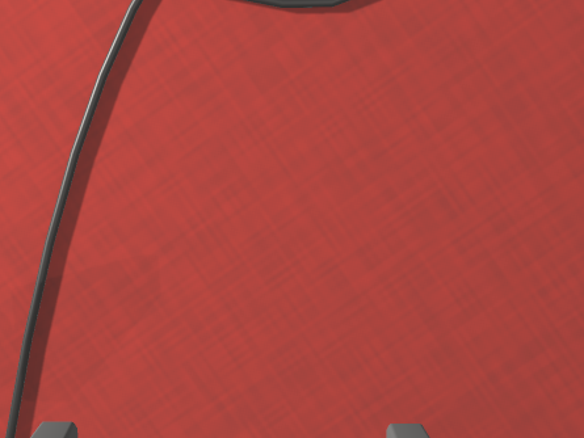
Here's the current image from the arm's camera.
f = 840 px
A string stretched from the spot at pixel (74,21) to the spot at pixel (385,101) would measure 6 inches.
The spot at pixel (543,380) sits 16 inches from the camera.
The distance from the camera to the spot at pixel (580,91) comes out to 16 inches.
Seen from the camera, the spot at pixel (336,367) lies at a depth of 16 inches.
